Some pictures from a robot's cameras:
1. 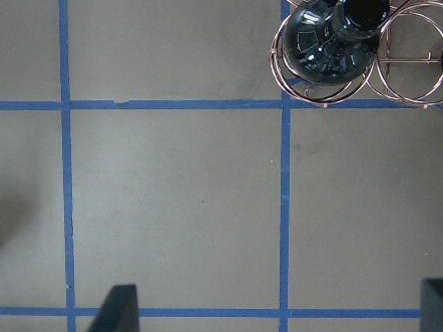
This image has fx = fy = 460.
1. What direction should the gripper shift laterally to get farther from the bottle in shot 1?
left
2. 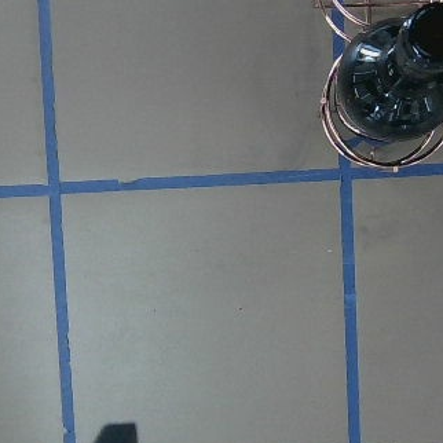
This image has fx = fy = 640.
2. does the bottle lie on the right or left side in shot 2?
right
